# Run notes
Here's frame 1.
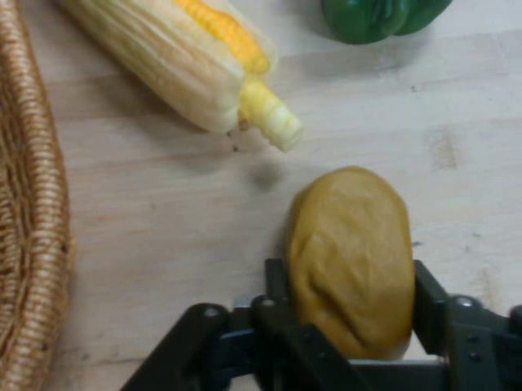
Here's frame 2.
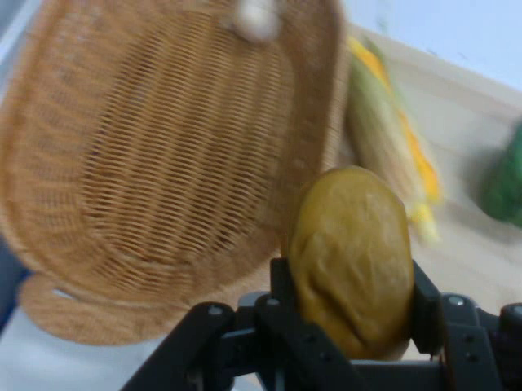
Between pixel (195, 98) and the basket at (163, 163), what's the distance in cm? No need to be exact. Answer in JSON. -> {"result_cm": 7}
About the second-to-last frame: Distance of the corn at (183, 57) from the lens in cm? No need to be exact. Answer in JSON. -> {"result_cm": 21}
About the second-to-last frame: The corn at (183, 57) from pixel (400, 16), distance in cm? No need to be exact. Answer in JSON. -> {"result_cm": 10}
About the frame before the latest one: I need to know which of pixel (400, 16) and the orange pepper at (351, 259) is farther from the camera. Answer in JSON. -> {"result": "pixel (400, 16)"}
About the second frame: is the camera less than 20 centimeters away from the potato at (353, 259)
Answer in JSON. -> {"result": true}
